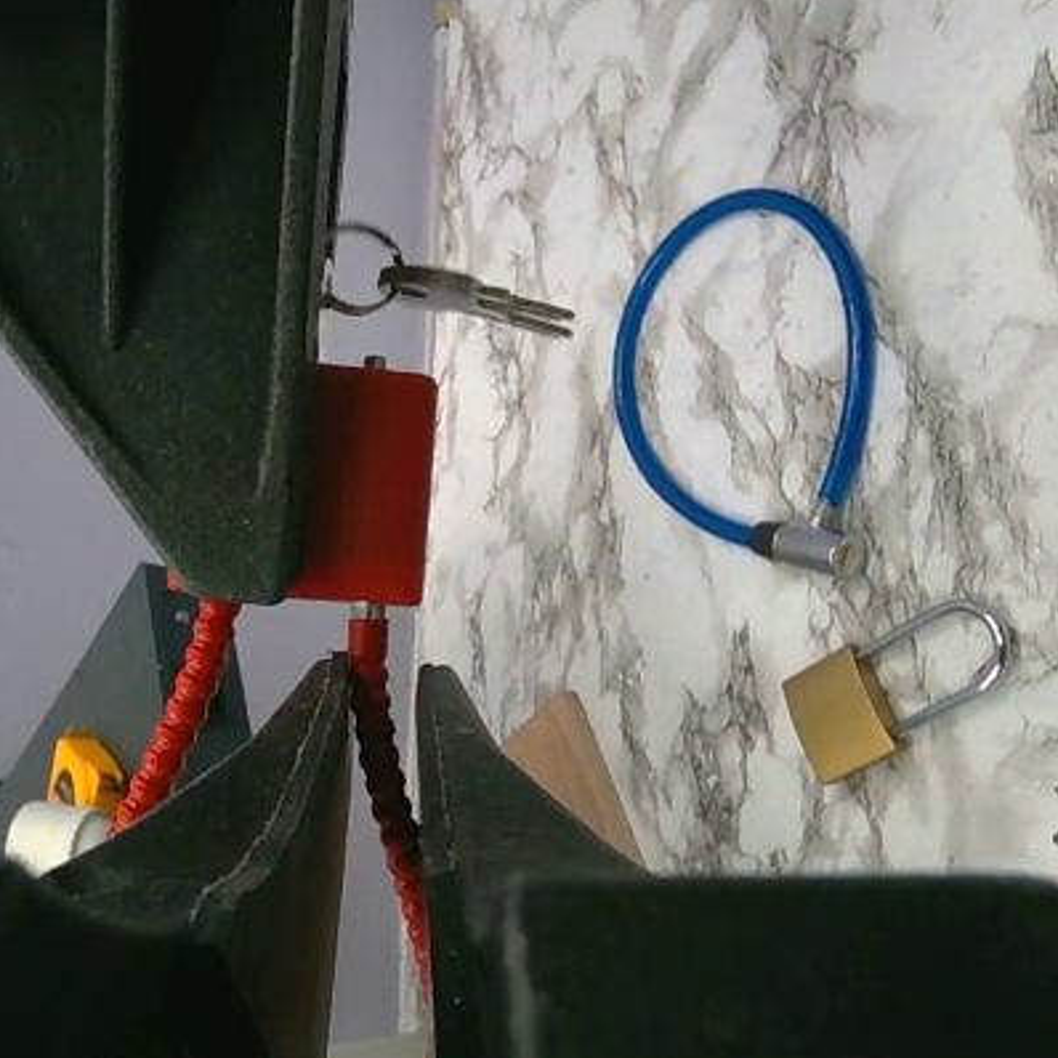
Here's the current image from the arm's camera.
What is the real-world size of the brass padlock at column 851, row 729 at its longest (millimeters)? 113 millimeters
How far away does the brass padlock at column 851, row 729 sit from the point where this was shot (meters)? 0.506 meters
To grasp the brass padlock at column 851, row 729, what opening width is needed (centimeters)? 4.5 centimeters
